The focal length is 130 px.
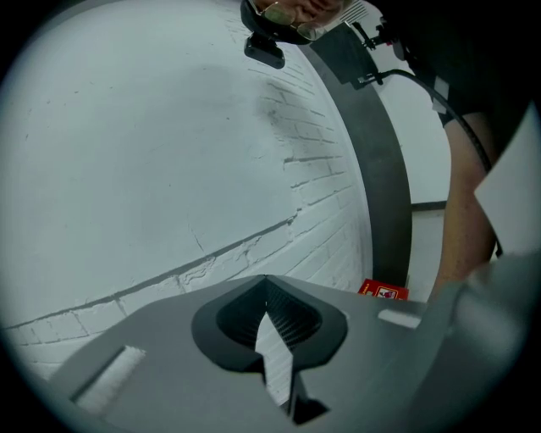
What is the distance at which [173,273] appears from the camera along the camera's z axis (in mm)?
158

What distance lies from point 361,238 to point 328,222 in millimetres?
325

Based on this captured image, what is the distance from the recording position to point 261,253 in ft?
0.807

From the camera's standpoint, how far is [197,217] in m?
0.183

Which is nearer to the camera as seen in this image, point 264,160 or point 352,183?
point 264,160

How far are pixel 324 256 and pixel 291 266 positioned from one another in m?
0.140

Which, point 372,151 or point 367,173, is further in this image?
point 367,173

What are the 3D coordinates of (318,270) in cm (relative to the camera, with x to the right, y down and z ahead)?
(14.1, 15.9, 34.5)

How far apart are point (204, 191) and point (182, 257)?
0.350 feet

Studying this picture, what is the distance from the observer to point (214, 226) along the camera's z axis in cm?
19.7

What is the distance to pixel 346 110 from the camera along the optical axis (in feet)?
1.455

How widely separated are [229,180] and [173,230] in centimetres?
12.1

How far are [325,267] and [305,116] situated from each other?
1.650 ft

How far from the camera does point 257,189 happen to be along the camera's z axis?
24.5cm

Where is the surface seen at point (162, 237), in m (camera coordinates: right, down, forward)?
(-0.157, 0.031, 0.152)

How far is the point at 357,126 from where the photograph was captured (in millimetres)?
444

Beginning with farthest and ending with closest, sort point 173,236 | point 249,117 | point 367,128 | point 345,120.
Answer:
point 345,120, point 367,128, point 249,117, point 173,236

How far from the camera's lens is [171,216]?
161 millimetres

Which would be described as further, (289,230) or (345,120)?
(345,120)

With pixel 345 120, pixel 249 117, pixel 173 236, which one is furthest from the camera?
pixel 345 120

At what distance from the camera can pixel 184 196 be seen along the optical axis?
0.172 metres

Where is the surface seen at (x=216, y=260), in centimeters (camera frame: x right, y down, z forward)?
(-9.0, 7.3, 19.7)

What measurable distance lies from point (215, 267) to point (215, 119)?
0.887 feet
